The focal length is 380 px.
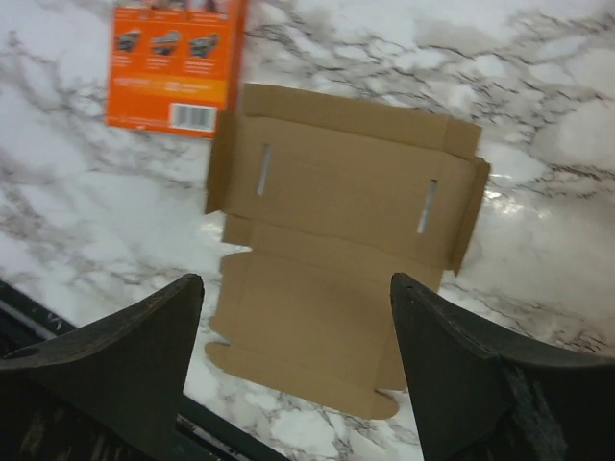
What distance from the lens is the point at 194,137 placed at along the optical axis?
30.6 centimetres

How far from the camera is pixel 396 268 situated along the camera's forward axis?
28.3cm

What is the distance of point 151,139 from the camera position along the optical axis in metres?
0.314

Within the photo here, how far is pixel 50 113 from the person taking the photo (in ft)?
1.090

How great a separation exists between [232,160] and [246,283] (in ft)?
0.326

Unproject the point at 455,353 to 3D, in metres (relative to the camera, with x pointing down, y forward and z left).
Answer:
(0.027, 0.083, -0.032)

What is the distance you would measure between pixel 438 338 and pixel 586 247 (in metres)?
0.227

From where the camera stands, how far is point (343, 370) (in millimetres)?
298

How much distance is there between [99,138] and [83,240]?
93mm

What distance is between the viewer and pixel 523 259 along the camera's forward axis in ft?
0.868

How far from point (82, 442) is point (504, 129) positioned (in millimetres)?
281

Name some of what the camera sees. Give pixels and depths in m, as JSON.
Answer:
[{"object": "paper box", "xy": [336, 192], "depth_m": 0.286}]

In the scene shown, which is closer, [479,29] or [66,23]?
[479,29]

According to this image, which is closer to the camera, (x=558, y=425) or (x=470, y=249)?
(x=558, y=425)

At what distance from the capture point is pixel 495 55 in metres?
0.254

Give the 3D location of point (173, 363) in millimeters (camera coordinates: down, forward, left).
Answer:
(41, 118, 43)

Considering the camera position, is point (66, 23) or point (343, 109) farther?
point (66, 23)

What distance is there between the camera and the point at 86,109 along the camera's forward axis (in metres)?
0.324
